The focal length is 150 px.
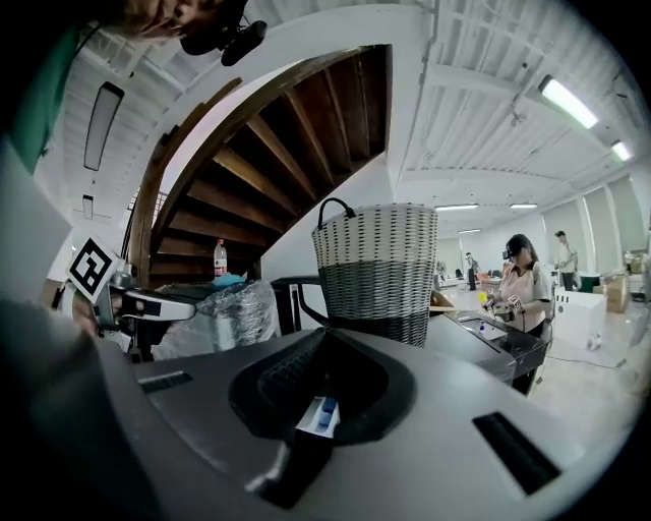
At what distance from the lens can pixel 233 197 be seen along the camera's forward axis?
3.721ft

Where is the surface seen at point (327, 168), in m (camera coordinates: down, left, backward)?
(-0.913, 0.012, -1.466)

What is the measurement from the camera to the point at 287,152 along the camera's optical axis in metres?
1.083

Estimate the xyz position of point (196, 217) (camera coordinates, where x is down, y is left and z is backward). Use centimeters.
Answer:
(-31.6, 106.0, -99.9)

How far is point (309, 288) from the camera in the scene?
4.126 ft

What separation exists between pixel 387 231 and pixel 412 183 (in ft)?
8.997

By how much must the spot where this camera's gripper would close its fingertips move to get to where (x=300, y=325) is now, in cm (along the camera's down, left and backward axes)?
(53.3, 22.8, -112.8)

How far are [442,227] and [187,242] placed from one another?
468.0 centimetres

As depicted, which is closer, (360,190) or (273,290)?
(273,290)

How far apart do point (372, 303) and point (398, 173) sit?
224.6cm

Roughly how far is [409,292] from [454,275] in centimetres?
429.1

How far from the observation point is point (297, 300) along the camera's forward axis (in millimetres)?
1264

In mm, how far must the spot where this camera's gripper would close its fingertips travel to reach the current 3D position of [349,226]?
313

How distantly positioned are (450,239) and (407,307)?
4250 mm

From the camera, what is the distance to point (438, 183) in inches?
91.75

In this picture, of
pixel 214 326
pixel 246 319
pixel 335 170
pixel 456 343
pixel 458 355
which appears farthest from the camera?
pixel 335 170

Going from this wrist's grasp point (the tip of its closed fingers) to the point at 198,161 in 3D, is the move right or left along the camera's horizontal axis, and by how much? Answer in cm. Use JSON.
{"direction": "left", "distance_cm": 73.1}

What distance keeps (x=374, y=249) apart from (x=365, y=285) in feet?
0.305

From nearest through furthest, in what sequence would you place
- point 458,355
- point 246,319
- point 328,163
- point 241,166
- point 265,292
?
point 458,355 → point 246,319 → point 265,292 → point 241,166 → point 328,163

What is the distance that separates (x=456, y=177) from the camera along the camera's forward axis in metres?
2.058

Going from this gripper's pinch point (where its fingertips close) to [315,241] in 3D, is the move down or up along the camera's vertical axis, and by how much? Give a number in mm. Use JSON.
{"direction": "up", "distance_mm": 104}

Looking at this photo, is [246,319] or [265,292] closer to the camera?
[246,319]

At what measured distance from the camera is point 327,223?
0.445m

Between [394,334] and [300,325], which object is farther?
[300,325]

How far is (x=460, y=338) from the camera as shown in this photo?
1.249 feet

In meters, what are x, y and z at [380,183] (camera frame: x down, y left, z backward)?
(-0.897, -0.649, -1.736)

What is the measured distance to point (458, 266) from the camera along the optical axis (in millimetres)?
3333
